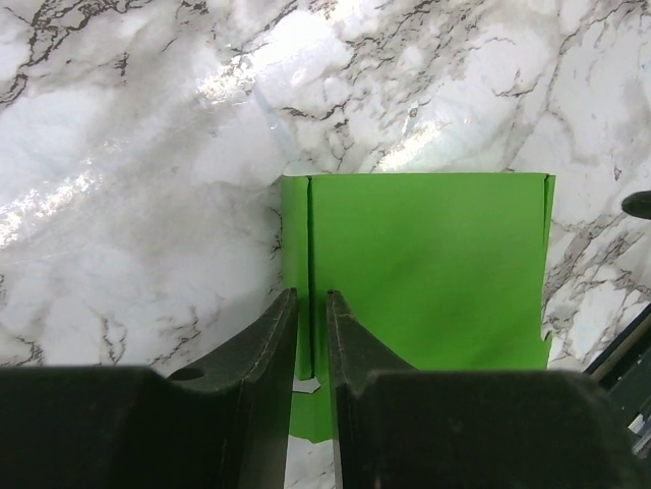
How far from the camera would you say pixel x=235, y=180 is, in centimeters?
15.9

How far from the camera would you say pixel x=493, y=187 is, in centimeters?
17.5

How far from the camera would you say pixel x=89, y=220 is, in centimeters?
14.2

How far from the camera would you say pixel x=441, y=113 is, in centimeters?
19.0

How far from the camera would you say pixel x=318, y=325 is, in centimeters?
14.9

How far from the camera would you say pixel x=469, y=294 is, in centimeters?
17.5

